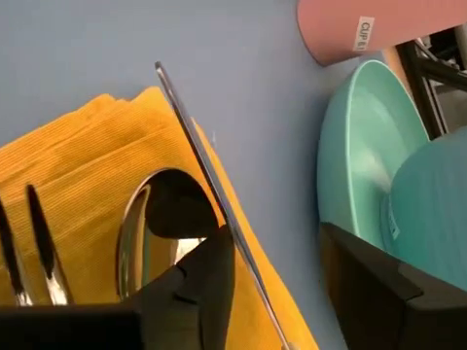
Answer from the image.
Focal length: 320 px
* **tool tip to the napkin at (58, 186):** 7.1 centimetres
